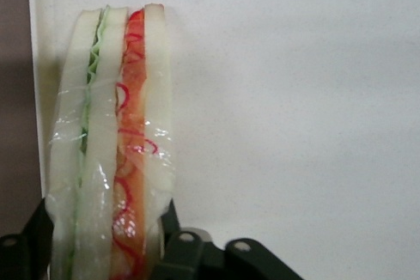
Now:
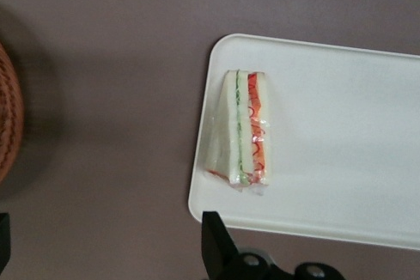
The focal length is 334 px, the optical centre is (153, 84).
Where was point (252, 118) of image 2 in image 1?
[124, 111]
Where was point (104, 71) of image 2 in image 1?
out of view
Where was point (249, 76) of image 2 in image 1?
[129, 16]
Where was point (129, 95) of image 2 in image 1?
out of view
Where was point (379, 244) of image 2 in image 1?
out of view
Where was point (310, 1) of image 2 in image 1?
out of view
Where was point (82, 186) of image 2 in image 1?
out of view
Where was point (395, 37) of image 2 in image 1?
out of view
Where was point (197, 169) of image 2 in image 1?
hidden
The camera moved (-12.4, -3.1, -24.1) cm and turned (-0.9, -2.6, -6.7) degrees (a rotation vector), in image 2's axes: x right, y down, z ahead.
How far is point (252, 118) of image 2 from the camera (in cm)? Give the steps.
In image 1: (124, 111)
Lens distortion: small
Without the rotation = (124, 111) rotated by (0.9, 2.6, 6.7) degrees = (137, 103)
Disparity in x = 137 − 252 = -115 px
Pixels from centre = 137 − 153 = -16 px
Depth = (focal length × move right − pixels from centre × move ahead) / disparity = (334 × (-12.4) − (-16) × (-24.1)) / (-115) = (-4141.6 − 385.6) / (-115) = -4527.2 / (-115) = 39.4 cm
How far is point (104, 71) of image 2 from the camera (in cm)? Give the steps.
In image 1: out of view, so can't triangulate
Estimated depth ≈ 44.1 cm
